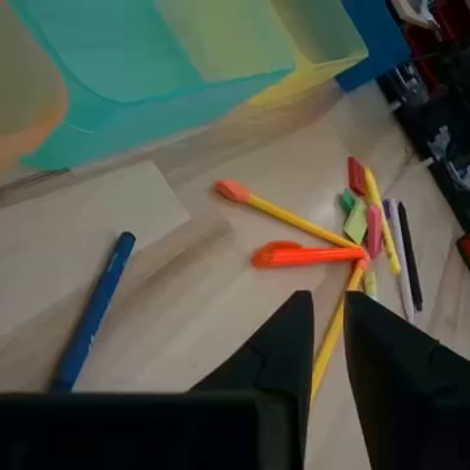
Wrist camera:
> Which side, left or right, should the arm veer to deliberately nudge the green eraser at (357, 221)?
right
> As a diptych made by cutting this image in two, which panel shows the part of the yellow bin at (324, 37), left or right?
right
